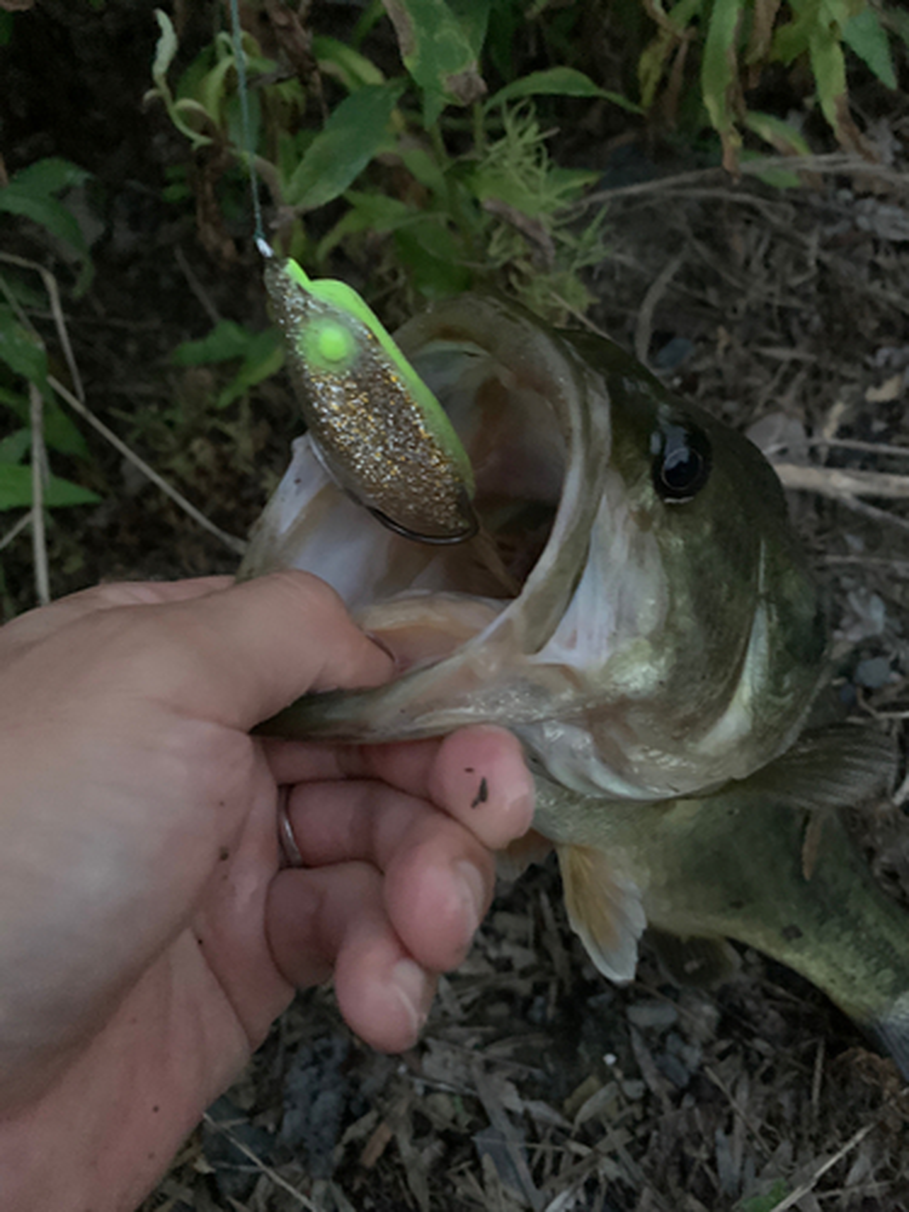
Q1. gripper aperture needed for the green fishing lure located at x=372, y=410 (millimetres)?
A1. 23 mm

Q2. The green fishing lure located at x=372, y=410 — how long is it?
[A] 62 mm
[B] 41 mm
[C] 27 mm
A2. A

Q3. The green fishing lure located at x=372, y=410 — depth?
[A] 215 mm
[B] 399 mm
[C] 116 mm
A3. A

